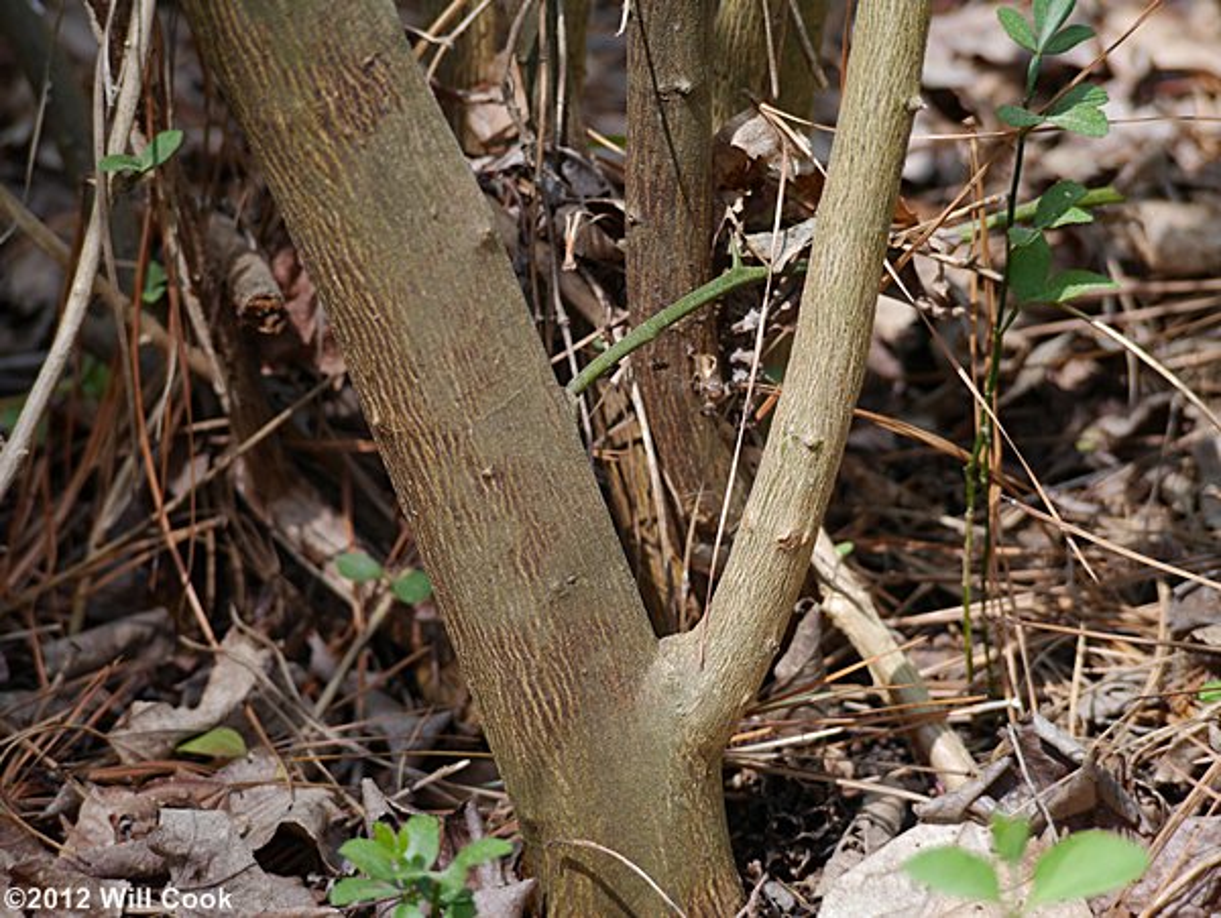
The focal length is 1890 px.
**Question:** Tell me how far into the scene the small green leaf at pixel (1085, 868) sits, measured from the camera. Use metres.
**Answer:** 0.561 m

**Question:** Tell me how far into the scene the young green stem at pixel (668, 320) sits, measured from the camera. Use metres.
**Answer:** 0.715 m

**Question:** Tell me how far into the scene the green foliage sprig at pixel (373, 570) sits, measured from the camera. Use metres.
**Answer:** 0.882 m

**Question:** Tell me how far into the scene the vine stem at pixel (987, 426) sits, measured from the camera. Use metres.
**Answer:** 0.767 m

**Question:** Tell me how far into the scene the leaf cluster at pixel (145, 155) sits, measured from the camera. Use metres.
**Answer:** 0.775 m

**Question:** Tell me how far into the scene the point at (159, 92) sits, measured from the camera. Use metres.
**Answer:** 0.841 m

